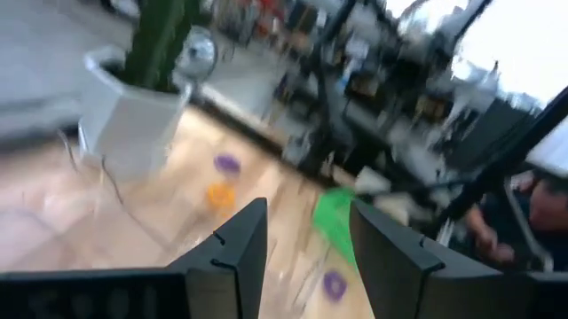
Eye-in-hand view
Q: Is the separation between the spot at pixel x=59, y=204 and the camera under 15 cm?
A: No
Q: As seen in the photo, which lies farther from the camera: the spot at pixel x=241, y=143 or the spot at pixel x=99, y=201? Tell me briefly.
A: My answer is the spot at pixel x=241, y=143.
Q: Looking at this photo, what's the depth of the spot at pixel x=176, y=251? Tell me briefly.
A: About 33.6 cm from the camera.
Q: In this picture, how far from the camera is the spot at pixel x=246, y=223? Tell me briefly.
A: Somewhere near 8.3 cm.
